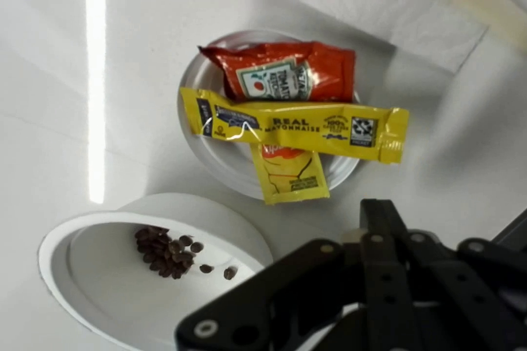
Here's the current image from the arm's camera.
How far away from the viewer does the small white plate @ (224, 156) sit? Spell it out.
twenty centimetres

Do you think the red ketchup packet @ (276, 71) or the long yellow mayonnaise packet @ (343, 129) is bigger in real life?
the long yellow mayonnaise packet

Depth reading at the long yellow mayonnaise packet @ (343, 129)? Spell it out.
sixteen centimetres

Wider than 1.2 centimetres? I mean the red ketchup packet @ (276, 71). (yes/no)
yes

